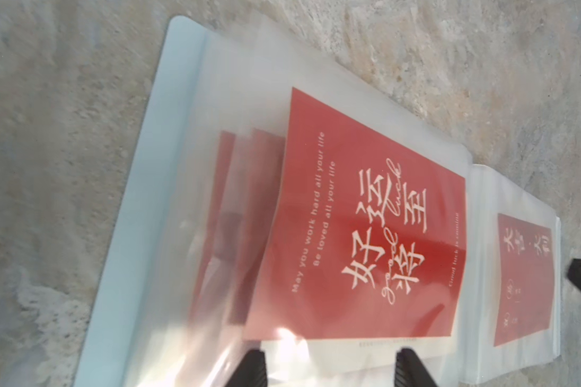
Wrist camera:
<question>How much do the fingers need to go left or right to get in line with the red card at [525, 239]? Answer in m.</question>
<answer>The lateral move that lines the hand up with the red card at [525, 239] is 0.177 metres right.</answer>
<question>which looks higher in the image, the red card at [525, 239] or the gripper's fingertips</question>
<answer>In the image, the red card at [525, 239] appears higher than the gripper's fingertips.</answer>
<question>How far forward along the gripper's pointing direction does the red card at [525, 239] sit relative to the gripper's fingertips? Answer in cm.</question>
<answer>The forward offset of the red card at [525, 239] from the gripper's fingertips along the approach axis is 19.7 centimetres.</answer>
